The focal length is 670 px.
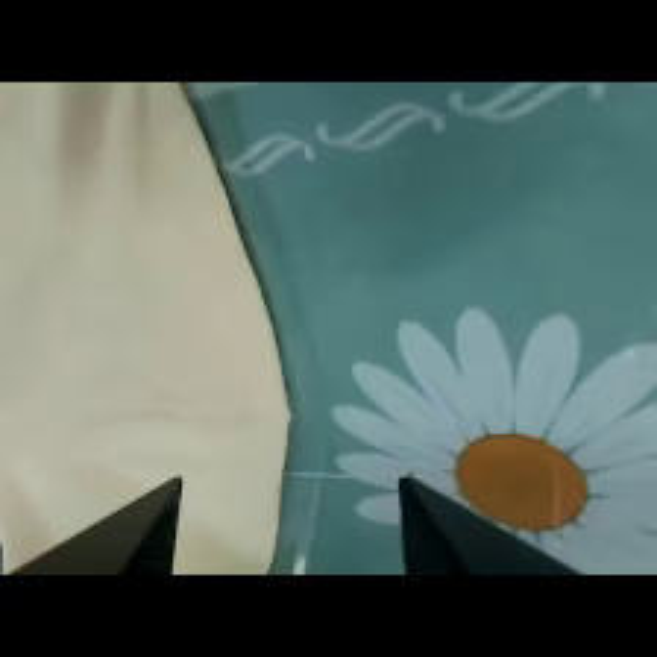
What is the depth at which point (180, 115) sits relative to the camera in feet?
0.658

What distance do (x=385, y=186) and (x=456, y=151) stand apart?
21 mm

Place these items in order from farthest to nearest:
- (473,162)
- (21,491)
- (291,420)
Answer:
(21,491) → (291,420) → (473,162)

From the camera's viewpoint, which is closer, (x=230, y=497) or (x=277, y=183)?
(x=277, y=183)

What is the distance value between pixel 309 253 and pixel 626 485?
12.0 cm

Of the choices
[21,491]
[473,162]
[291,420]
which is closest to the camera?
[473,162]

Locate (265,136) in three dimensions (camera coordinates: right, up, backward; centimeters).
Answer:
(-0.6, 6.6, -19.4)

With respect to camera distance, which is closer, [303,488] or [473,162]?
[473,162]

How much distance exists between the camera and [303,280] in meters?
0.215

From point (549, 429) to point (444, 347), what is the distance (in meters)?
0.041

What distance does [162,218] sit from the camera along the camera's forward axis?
22.3 centimetres

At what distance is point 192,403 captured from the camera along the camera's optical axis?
0.267 metres

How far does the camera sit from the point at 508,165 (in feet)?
0.565

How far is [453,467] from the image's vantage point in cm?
23.1

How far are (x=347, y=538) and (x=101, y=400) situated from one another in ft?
0.391

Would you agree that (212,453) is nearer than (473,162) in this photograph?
No

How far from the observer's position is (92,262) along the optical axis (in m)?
0.246

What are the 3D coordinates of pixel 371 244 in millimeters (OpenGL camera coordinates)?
(25, 36, -199)

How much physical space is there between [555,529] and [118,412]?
0.178 meters

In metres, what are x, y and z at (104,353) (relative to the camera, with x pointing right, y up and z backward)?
(-0.073, 0.005, -0.272)

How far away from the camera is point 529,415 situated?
0.678 ft

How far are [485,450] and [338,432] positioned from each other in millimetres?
51

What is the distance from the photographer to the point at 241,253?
218mm
